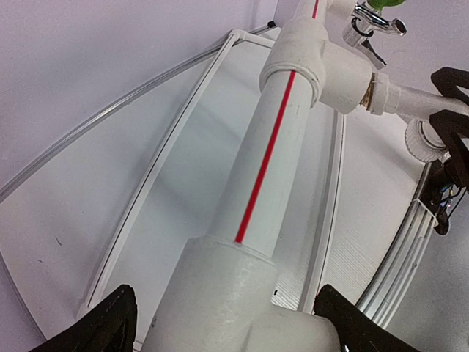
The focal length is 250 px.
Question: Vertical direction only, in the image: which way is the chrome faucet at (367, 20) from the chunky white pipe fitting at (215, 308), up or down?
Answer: Up.

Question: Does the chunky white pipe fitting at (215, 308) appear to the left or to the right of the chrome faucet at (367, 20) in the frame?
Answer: Left.

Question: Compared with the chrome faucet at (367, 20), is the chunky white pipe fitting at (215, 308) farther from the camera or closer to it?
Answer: Closer.

